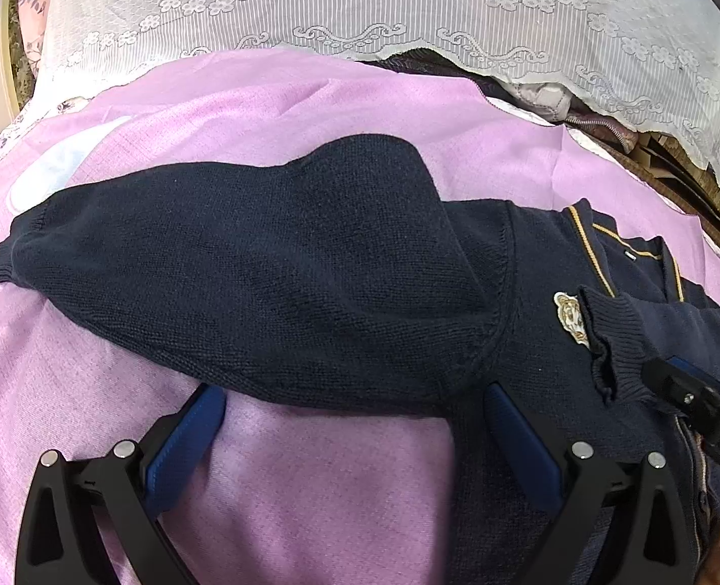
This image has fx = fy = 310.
What's the depth to the spot at column 556, row 247?
(A) 16.0 cm (B) 8.9 cm
Answer: A
What's the depth to the spot at column 353, row 277?
(A) 24.3 cm (B) 11.2 cm (C) 5.1 cm
Answer: B
What's the depth to the spot at column 495, row 497?
(A) 7.8 cm (B) 4.0 cm
Answer: A
